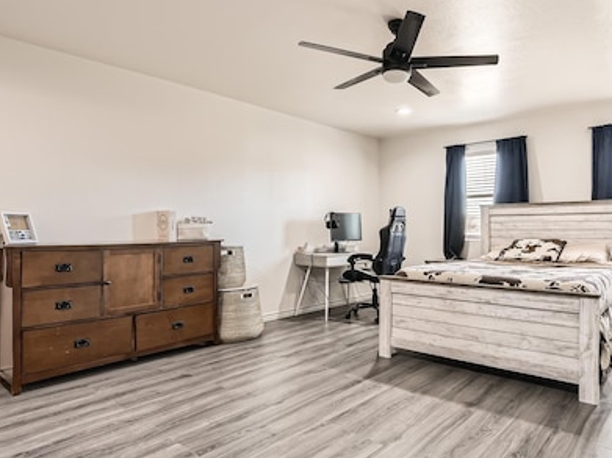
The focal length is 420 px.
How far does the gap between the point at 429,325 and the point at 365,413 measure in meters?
1.06

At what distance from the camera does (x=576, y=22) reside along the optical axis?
260 cm

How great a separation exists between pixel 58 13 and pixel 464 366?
12.6 feet

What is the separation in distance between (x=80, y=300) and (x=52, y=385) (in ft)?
1.97

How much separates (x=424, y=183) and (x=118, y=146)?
13.1ft

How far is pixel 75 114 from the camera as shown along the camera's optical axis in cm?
368

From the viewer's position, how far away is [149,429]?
242cm

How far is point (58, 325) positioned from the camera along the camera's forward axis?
127 inches

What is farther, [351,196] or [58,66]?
[351,196]

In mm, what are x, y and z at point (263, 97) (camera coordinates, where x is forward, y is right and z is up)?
(4583, -429, 1435)

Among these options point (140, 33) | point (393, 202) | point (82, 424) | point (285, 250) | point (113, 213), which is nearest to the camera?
point (82, 424)

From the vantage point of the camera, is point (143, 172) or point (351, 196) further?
point (351, 196)

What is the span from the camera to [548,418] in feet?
7.45

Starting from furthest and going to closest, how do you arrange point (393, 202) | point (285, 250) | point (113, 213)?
1. point (393, 202)
2. point (285, 250)
3. point (113, 213)

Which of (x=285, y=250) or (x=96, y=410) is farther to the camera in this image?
(x=285, y=250)

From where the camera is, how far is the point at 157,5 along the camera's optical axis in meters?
2.76

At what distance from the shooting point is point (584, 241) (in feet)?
13.9

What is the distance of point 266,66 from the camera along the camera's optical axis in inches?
144

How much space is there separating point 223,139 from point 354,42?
6.66 ft

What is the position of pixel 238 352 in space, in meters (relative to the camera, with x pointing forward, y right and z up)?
(3.83, -0.57, -1.10)

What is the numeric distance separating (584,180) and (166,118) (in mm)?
4588

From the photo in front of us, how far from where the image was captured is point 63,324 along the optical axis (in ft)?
10.7

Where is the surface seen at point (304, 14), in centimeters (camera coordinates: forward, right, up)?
(273, 1, 141)
